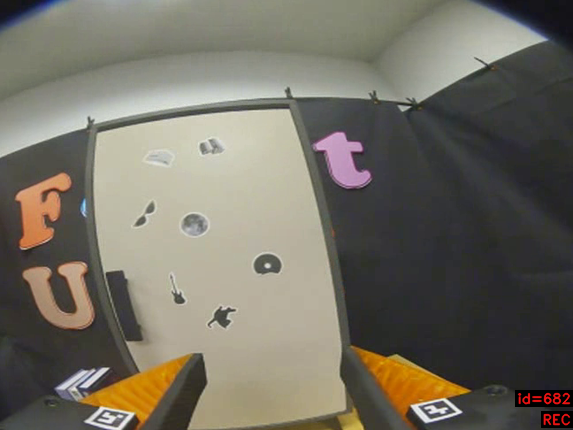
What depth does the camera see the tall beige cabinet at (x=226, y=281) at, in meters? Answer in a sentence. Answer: That's 0.440 m.
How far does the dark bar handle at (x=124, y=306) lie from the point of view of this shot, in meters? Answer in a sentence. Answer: Its depth is about 0.393 m.
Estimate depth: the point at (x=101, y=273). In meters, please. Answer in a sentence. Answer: It's roughly 0.406 m from the lens.
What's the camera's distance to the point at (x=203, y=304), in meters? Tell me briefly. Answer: Estimated at 0.427 m.
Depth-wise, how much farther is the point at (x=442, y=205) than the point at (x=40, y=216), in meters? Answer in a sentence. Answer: My estimate is 0.265 m.
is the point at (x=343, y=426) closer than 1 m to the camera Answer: Yes
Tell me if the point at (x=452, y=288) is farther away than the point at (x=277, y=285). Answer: Yes
